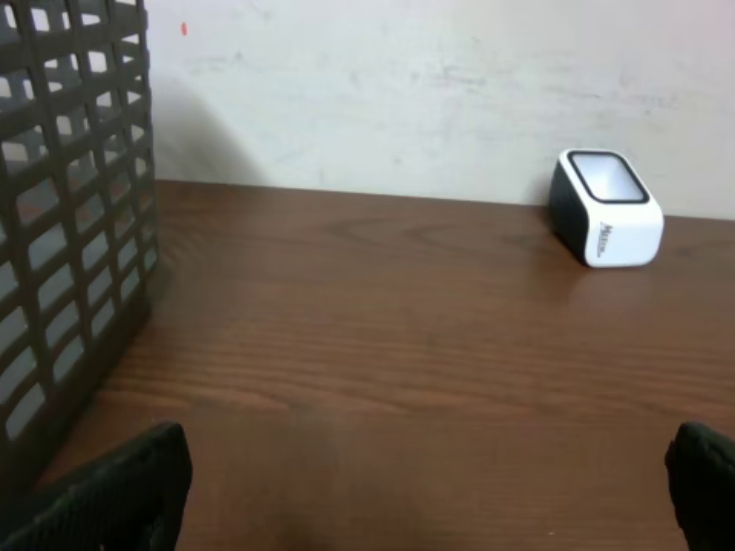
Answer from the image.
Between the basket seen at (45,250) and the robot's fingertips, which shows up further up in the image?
the basket seen at (45,250)
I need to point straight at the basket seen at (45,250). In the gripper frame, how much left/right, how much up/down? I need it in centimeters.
18.9 left, then 2.4 down
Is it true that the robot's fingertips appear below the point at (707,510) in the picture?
no
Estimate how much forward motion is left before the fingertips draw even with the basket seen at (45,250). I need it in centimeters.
15.5
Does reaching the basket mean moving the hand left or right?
left
